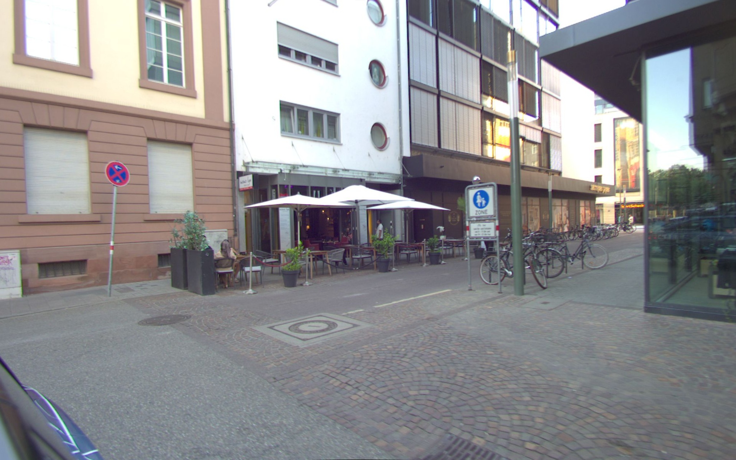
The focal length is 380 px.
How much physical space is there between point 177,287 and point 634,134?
6890 centimetres

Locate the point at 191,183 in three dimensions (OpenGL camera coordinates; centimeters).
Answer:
(-544, 142, -1218)

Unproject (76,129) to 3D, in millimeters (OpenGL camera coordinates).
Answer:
(-7485, 2532, -10028)

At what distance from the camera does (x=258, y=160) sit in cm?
1358

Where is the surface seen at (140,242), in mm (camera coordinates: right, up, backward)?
(-6382, -384, -10980)

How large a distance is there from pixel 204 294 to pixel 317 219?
15021mm

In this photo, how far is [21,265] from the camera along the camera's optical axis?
9.16 meters

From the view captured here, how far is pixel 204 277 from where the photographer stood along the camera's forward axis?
8.73 meters

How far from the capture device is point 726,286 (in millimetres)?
5903

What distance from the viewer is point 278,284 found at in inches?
390

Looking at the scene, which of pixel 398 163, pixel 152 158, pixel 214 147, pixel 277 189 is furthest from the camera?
pixel 398 163

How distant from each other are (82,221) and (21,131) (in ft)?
7.94

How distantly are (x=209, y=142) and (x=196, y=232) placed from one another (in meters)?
4.60

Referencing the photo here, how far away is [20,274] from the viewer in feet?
29.8

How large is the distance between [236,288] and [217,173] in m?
4.65

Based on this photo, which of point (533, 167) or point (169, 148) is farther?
point (533, 167)

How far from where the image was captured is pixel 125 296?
8713mm

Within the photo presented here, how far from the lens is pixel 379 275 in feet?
37.4

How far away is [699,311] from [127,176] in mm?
11326

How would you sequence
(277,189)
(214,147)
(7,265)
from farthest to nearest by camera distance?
(277,189) > (214,147) > (7,265)

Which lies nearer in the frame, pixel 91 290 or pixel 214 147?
pixel 91 290

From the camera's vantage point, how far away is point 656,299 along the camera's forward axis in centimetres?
562

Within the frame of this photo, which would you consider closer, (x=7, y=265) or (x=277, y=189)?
(x=7, y=265)
